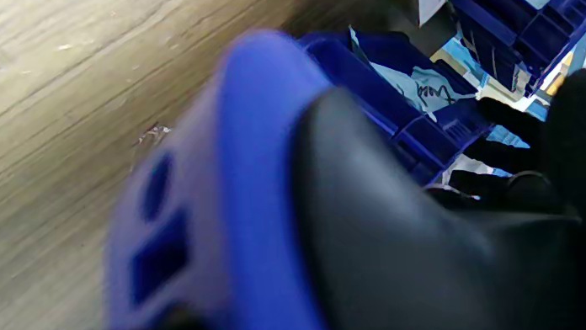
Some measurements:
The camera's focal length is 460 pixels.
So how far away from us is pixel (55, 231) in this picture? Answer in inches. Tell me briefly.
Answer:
I'd say 12.3 inches.
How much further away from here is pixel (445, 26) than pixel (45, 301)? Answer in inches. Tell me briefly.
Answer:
By about 8.5 inches.
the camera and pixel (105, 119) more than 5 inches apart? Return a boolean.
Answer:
true
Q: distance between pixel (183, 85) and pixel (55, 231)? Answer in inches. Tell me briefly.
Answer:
About 4.6 inches apart.
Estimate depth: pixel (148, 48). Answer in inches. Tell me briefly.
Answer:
Around 9.9 inches.
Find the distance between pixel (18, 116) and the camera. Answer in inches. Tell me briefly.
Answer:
Depth: 9.0 inches.
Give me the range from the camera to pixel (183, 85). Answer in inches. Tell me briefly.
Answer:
Roughly 11.6 inches.
